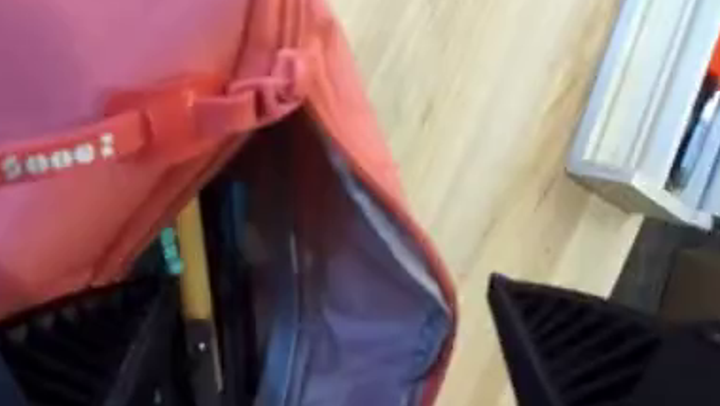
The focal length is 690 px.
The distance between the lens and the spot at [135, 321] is 16.0 centimetres.
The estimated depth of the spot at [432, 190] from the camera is 33.8 centimetres.
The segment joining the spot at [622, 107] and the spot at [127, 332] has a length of 35.2 centimetres.
